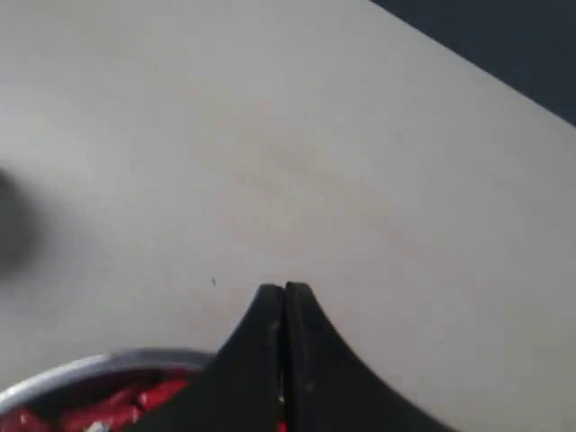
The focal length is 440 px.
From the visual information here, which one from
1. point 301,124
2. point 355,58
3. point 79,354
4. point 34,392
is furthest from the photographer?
point 355,58

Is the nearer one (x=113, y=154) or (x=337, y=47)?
(x=113, y=154)

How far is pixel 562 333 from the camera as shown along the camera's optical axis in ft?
0.89

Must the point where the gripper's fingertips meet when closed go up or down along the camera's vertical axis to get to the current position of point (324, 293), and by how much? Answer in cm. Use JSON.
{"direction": "down", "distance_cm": 2.5}

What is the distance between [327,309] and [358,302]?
19mm

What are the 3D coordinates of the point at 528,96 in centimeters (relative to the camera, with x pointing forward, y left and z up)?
(35.6, -19.2, 7.9)

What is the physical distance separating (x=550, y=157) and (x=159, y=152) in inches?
10.83

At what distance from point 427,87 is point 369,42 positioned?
0.06m

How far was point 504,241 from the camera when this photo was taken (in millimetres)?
291

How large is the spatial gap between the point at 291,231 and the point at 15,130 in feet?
0.59

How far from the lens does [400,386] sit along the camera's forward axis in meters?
0.24

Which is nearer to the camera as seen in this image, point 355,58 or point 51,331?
point 51,331

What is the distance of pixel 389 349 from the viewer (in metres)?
0.25

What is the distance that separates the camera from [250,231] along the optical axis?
0.886 ft

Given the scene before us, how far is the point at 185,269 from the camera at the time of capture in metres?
0.26

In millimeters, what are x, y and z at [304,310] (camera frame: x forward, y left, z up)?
(98, -4, -25)

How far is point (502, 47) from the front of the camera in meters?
0.35

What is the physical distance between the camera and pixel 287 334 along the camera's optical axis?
3.61 inches

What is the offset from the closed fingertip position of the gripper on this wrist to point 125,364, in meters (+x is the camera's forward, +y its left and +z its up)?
(0.079, 0.071, -0.043)

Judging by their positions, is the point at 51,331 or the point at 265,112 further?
the point at 265,112

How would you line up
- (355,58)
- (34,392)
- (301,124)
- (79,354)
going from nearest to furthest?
(34,392), (79,354), (301,124), (355,58)

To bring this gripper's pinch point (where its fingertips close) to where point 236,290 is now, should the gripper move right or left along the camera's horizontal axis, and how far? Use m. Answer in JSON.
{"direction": "left", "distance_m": 0.028}

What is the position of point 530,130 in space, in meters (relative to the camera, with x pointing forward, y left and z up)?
(0.332, -0.181, 0.049)

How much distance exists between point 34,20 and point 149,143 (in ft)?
0.42

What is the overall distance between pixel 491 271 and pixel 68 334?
0.25 m

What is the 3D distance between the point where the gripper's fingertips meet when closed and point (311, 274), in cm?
14.6

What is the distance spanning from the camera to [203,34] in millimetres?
329
